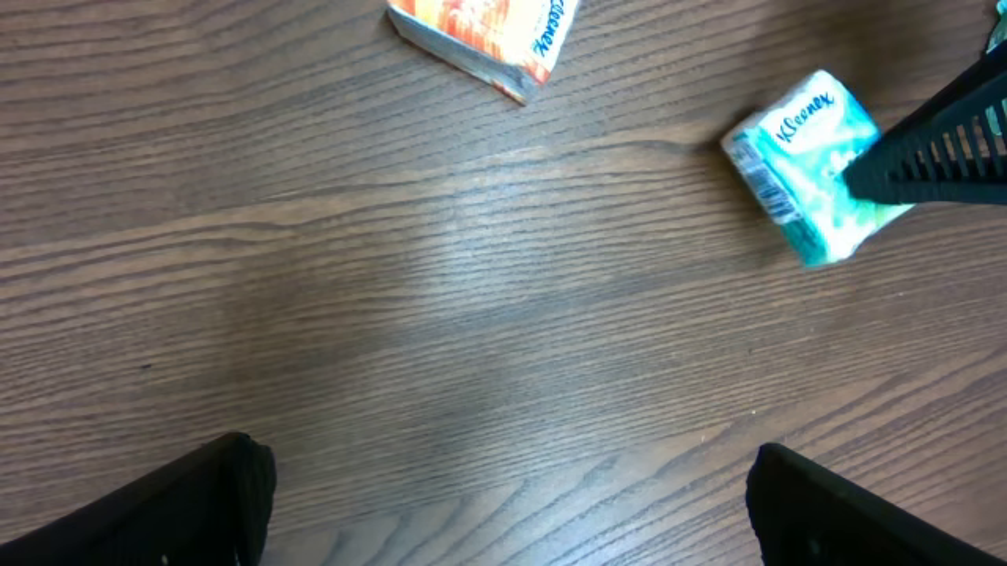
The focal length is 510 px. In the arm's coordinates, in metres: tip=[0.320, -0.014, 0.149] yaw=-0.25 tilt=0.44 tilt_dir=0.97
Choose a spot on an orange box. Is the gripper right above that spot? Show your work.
Orange box: pixel (497, 38)
Spot straight below the gripper: (453, 337)
Gap right in the picture ≈ 0.017 m
Gap up in the picture ≈ 0.132 m
Picture right, in the arm's axes = (cos(yaw), sin(yaw)) = (cos(-0.25), sin(-0.25)) = (0.969, -0.247)
Picture up, in the arm's axes = (-sin(yaw), cos(yaw)) = (0.247, 0.969)
Move = gap right × picture right + gap up × picture up = 0.017 × (0.969, -0.247) + 0.132 × (0.247, 0.969) = (0.049, 0.124) m
Target = tip + move = (0.320, -0.014) + (0.049, 0.124) = (0.369, 0.110) m
Distance to move = √(0.049² + 0.124²) = 0.133 m
Lined up (within 0.02 m)? 0.133 ≥ 0.02, so no
